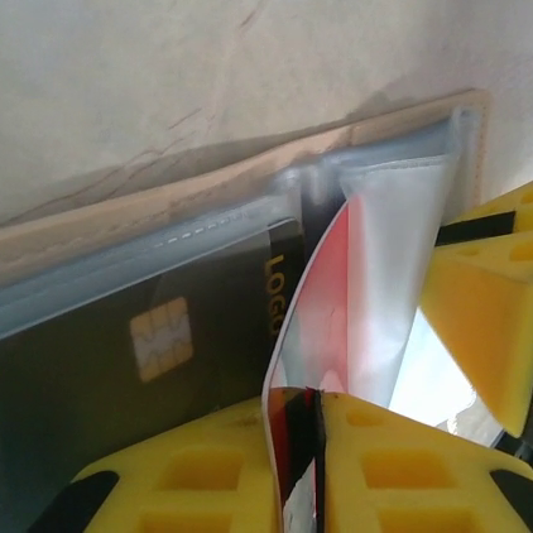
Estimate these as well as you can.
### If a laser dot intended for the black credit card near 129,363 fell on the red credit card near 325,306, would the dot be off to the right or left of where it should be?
right

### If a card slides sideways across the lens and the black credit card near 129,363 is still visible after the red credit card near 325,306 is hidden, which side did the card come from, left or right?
right

